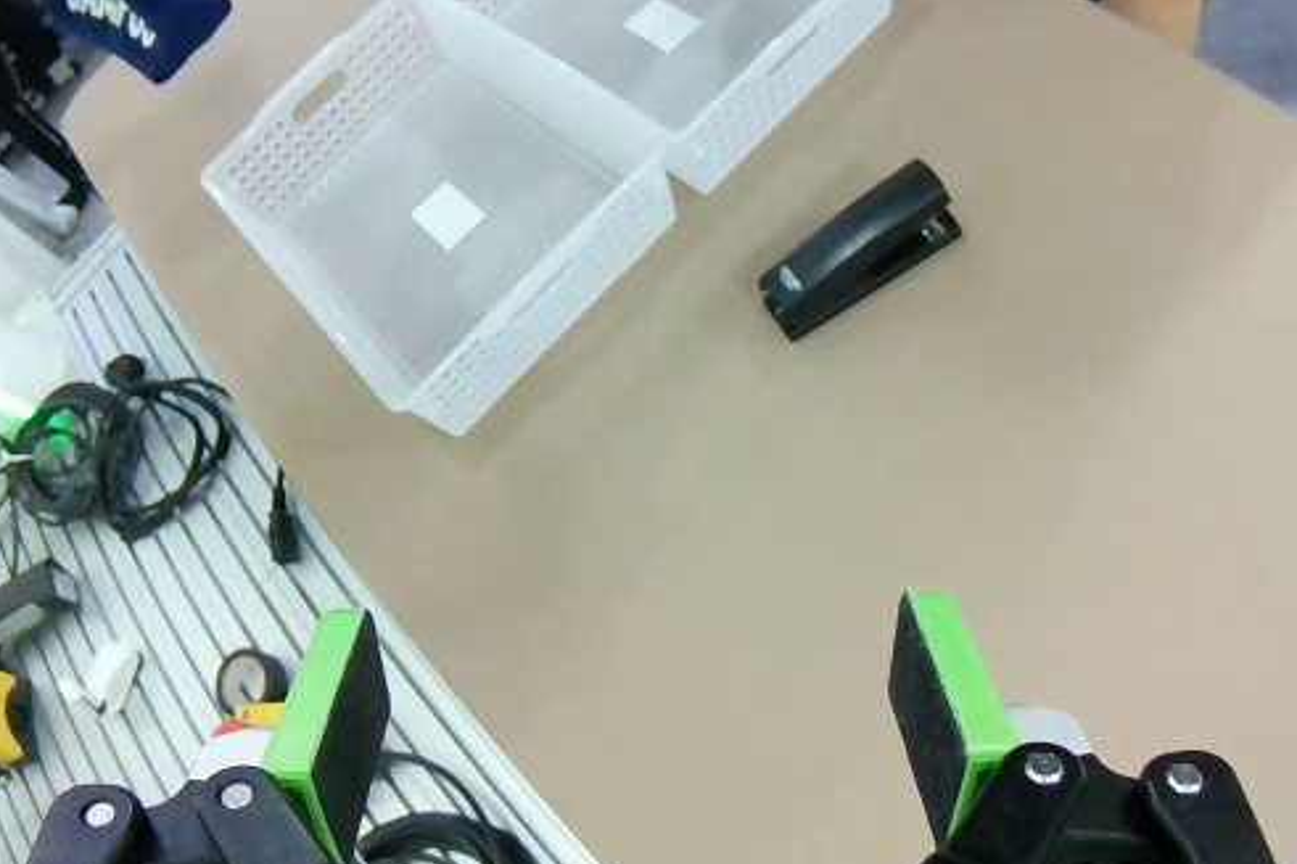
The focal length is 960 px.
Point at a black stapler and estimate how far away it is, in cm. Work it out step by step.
Pixel: (896, 225)
Edge pixels: (767, 305), (946, 192)
Apparent span = sqrt((946 - 767)^2 + (305 - 192)^2) = 212 px
True span: about 11.5 cm
Depth = focal length * true span / apparent span = 960 * 11.5 / 212 = 52.1 cm
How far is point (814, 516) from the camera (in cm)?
48.4
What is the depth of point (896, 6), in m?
0.614
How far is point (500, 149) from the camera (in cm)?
66.2
